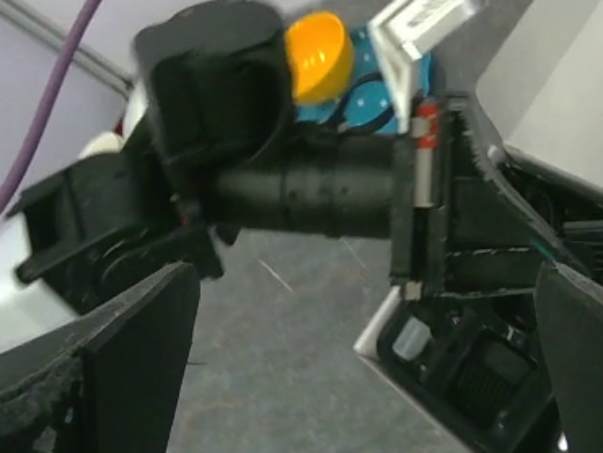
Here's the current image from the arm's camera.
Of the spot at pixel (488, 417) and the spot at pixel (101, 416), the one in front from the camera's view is the spot at pixel (101, 416).
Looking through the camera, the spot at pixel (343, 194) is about 313 mm away.
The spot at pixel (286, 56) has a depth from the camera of 285 mm.
